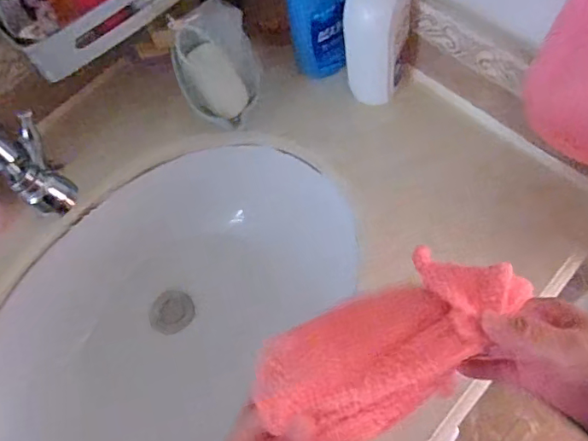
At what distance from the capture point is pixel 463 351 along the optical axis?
11.92 inches

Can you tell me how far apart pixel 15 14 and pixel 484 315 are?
0.46m

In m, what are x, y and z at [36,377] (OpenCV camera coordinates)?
(-0.297, 0.184, 0.640)

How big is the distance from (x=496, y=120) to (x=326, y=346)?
1.237 ft

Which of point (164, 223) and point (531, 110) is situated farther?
point (164, 223)

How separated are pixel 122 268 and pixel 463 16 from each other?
507mm

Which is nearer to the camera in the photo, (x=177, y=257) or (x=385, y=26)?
(x=385, y=26)

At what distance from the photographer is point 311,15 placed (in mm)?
568

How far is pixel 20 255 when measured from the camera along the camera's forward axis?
2.081 feet

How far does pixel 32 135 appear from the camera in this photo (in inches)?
20.72

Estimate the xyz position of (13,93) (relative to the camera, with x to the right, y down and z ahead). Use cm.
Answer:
(-30.6, -13.9, 61.3)

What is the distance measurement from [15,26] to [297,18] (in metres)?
0.27

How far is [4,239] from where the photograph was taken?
62.0 centimetres

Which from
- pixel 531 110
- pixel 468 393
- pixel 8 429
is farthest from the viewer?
pixel 8 429

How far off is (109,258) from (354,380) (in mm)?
476

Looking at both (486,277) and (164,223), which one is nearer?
(486,277)

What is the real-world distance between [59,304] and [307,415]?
0.46 meters

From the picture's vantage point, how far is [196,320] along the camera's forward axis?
72.7cm

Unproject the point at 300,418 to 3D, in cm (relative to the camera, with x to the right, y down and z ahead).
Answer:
(0.5, 11.6, 30.4)

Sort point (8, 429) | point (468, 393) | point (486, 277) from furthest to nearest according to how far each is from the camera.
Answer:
point (8, 429) → point (468, 393) → point (486, 277)

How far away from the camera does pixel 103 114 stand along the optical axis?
65.7 cm

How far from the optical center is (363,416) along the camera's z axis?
0.31m

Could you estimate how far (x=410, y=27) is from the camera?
1.868 feet
